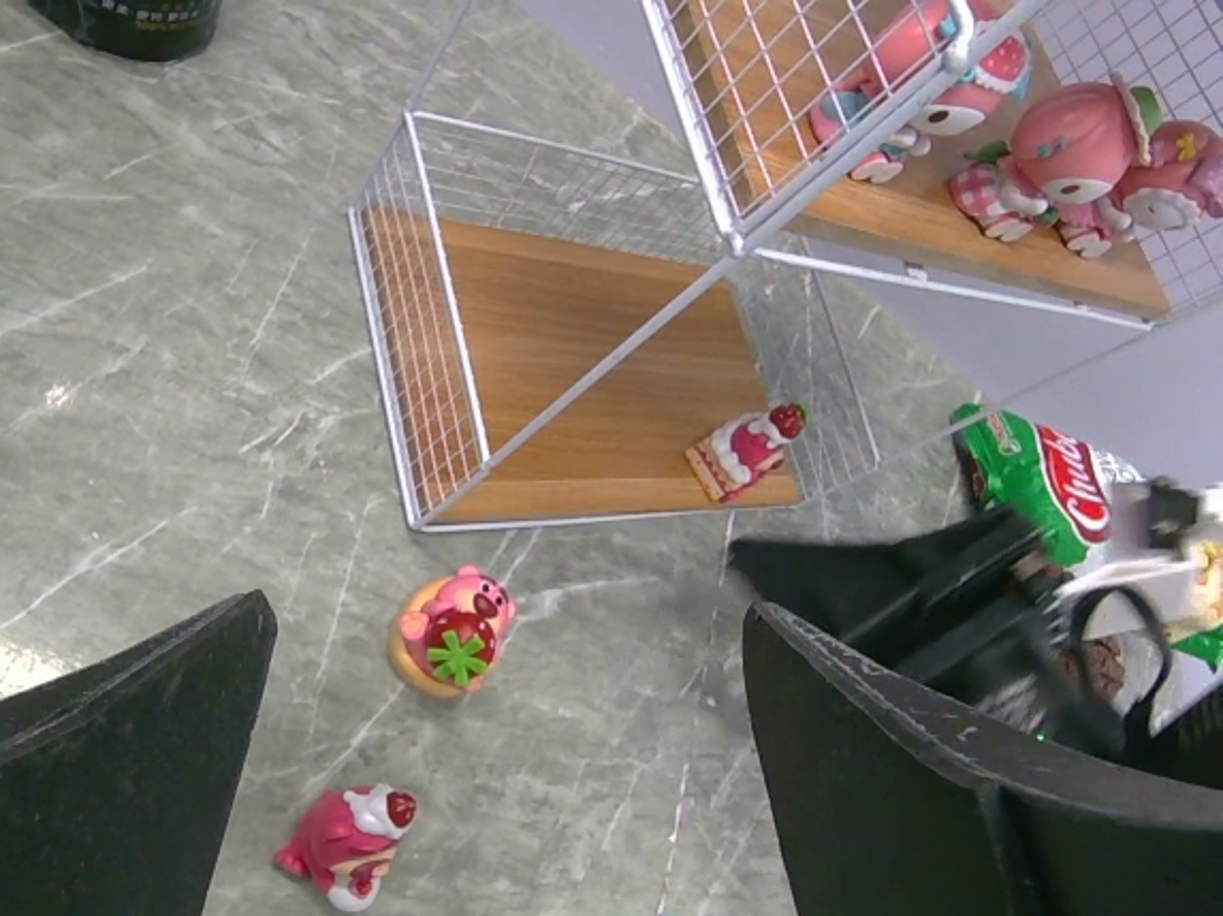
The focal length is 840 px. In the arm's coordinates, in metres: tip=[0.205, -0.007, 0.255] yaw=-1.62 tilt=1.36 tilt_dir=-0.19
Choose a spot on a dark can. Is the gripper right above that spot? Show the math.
Dark can: at (139, 30)
Going straight down, the gripper lands at: (195, 776)
Gap right in the image ≈ -0.098 m
Gap up in the image ≈ 0.353 m
Image right, in the arm's axes = (cos(yaw), sin(yaw)) = (cos(-1.62), sin(-1.62)) = (-0.049, -0.999)
Image up, in the arm's axes = (-sin(yaw), cos(yaw)) = (0.999, -0.049)
Move = gap right × image right + gap up × image up = -0.098 × (-0.049, -0.999) + 0.353 × (0.999, -0.049) = (0.357, 0.081) m
Target = tip + move = (0.205, -0.007) + (0.357, 0.081) = (0.562, 0.074) m
Distance to move = √(0.357² + 0.081²) = 0.366 m
Lined up (within 0.02 m)? 0.366 ≥ 0.02, so no
